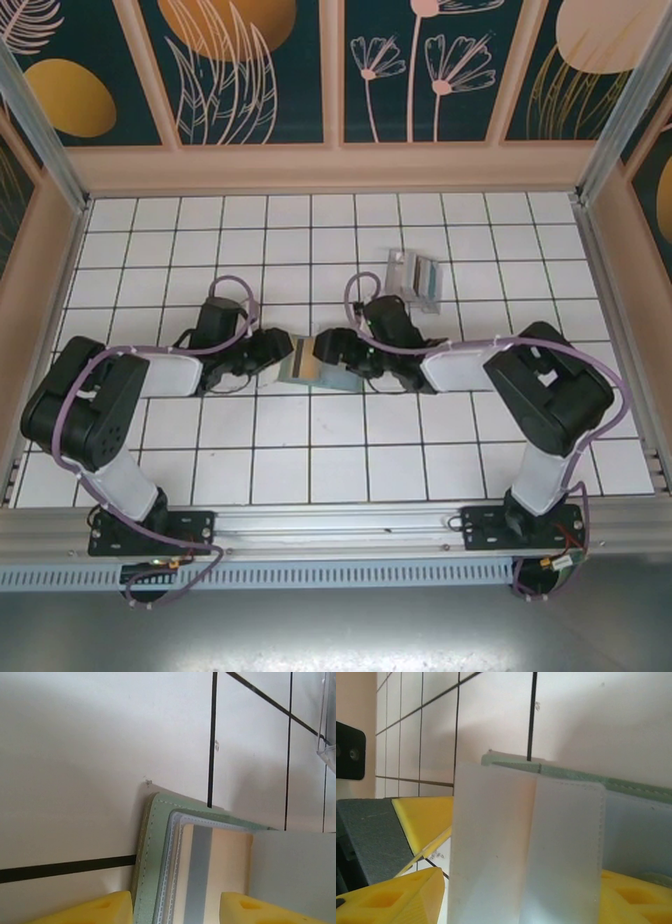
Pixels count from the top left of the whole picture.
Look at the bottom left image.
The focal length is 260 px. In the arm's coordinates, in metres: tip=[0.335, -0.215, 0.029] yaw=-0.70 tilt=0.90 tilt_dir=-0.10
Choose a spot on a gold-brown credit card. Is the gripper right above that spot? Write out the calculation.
Gold-brown credit card: at (197, 899)
Where the gripper would land: (144, 892)
Gap right in the image ≈ 0.030 m
Gap up in the image ≈ -0.010 m
Image right, in the arm's axes = (cos(yaw), sin(yaw)) = (cos(-0.70), sin(-0.70)) = (0.765, -0.644)
Image up, in the arm's axes = (-sin(yaw), cos(yaw)) = (0.644, 0.765)
Move = gap right * image right + gap up * image up = 0.030 * (0.765, -0.644) + (-0.010) * (0.644, 0.765) = (0.017, -0.027) m
New position = tip + move = (0.335, -0.215) + (0.017, -0.027) = (0.352, -0.242) m
Distance to move = sqrt(0.017^2 + (-0.027)^2) = 0.032 m
Lined up (within 0.02 m)? 0.032 >= 0.02, so no
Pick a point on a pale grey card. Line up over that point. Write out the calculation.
Pale grey card: at (309, 879)
Where the gripper would land: (144, 892)
Gap right in the image ≈ 0.067 m
Gap up in the image ≈ -0.001 m
Image right, in the arm's axes = (cos(yaw), sin(yaw)) = (cos(-0.70), sin(-0.70)) = (0.765, -0.644)
Image up, in the arm's axes = (-sin(yaw), cos(yaw)) = (0.644, 0.765)
Move = gap right * image right + gap up * image up = 0.067 * (0.765, -0.644) + (-0.001) * (0.644, 0.765) = (0.051, -0.044) m
New position = tip + move = (0.335, -0.215) + (0.051, -0.044) = (0.386, -0.259) m
Distance to move = sqrt(0.051^2 + (-0.044)^2) = 0.067 m
Lined up to begin with (within 0.02 m)? 0.067 >= 0.02, so no
